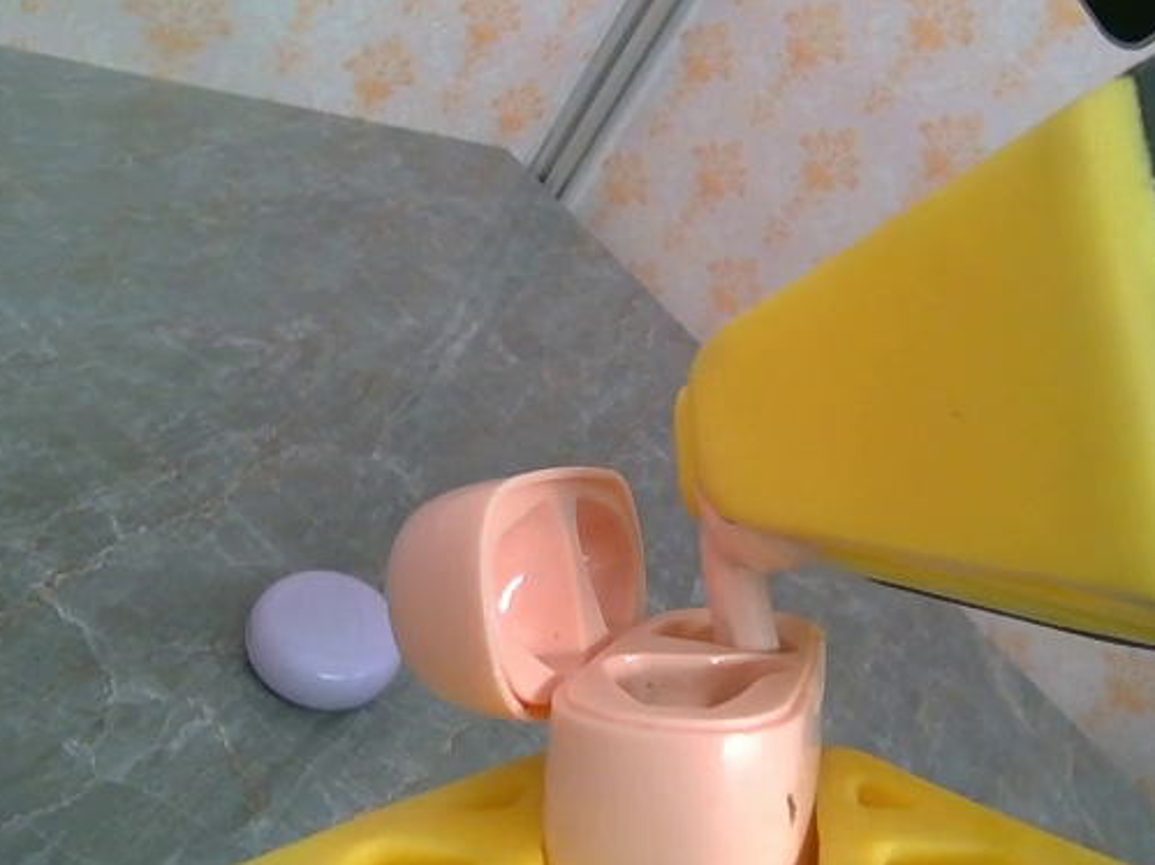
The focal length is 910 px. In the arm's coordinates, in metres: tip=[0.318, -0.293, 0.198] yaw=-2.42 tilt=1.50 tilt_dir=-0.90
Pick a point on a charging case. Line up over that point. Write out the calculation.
Charging case: pixel (683, 796)
Spot straight below the gripper: (687, 799)
Gap right in the picture ≈ -0.014 m
Gap up in the picture ≈ -0.020 m
Picture right, in the arm's axes = (cos(yaw), sin(yaw)) = (cos(-2.42), sin(-2.42)) = (-0.751, -0.661)
Picture up, in the arm's axes = (-sin(yaw), cos(yaw)) = (0.661, -0.751)
Move = gap right * picture right + gap up * picture up = -0.014 * (-0.751, -0.661) + (-0.020) * (0.661, -0.751) = (-0.003, 0.024) m
Goal = tip + move = (0.318, -0.293) + (-0.003, 0.024) = (0.315, -0.269) m
Distance to move = sqrt((-0.003)^2 + 0.024^2) = 0.024 m
Lined up before the move (within 0.02 m)? 0.024 >= 0.02, so no
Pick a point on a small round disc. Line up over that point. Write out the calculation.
Small round disc: pixel (322, 639)
Spot straight below the gripper: (687, 799)
Gap right in the picture ≈ -0.029 m
Gap up in the picture ≈ 0.152 m
Picture right, in the arm's axes = (cos(yaw), sin(yaw)) = (cos(-2.42), sin(-2.42)) = (-0.751, -0.661)
Picture up, in the arm's axes = (-sin(yaw), cos(yaw)) = (0.661, -0.751)
Move = gap right * picture right + gap up * picture up = -0.029 * (-0.751, -0.661) + 0.152 * (0.661, -0.751) = (0.122, -0.095) m
Goal = tip + move = (0.318, -0.293) + (0.122, -0.095) = (0.440, -0.388) m
Distance to move = sqrt(0.122^2 + (-0.095)^2) = 0.155 m
Lined up before the move (within 0.02 m)? 0.155 >= 0.02, so no
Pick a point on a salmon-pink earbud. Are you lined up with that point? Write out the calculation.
Salmon-pink earbud: pixel (739, 583)
Spot straight below the gripper: (687, 799)
Gap right in the picture ≈ -0.009 m, ignoring height (the point only appears right of the landing spot because of the viewpoint)
Gap up in the picture ≈ 0.007 m
Picture right, in the arm's axes = (cos(yaw), sin(yaw)) = (cos(-2.42), sin(-2.42)) = (-0.751, -0.661)
Picture up, in the arm's axes = (-sin(yaw), cos(yaw)) = (0.661, -0.751)
Move = gap right * picture right + gap up * picture up = -0.009 * (-0.751, -0.661) + 0.007 * (0.661, -0.751) = (0.011, 0.001) m
Goal = tip + move = (0.318, -0.293) + (0.011, 0.001) = (0.329, -0.292) m
Distance to move = sqrt(0.011^2 + 0.001^2) = 0.011 m
Lined up (within 0.02 m)? 0.011 < 0.02, so yes
